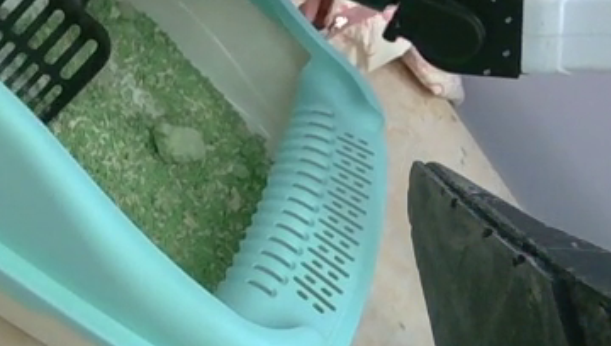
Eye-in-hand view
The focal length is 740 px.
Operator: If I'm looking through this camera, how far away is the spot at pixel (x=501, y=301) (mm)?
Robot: 111 millimeters.
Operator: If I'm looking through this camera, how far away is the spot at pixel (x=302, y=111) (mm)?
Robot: 569 millimeters.
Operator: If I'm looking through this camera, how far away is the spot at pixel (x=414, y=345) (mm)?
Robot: 648 millimeters.
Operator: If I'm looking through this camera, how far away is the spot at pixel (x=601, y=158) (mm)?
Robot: 893 millimeters.
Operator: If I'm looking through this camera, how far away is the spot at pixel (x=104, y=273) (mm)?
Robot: 357 millimeters.
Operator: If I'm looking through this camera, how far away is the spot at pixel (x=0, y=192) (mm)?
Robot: 334 millimeters.
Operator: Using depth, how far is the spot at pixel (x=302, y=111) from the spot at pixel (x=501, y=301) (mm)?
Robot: 464 millimeters.
